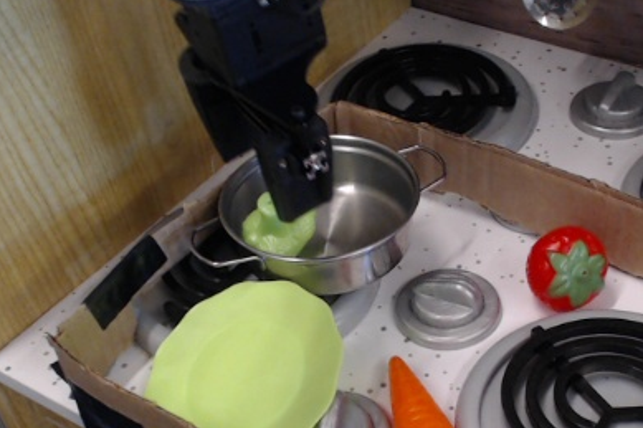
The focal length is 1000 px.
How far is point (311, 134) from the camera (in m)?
0.40
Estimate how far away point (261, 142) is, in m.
0.41
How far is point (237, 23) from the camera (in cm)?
38.8
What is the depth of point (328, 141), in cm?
41.8
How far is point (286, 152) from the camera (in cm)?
40.7
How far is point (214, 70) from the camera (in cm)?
41.4
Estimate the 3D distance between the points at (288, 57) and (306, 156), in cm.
4.5
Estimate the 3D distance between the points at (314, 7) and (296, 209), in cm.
8.4
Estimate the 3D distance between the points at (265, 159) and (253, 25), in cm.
5.3
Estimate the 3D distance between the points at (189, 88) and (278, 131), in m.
0.07
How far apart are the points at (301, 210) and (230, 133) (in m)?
0.06
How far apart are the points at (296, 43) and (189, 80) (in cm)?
6.0
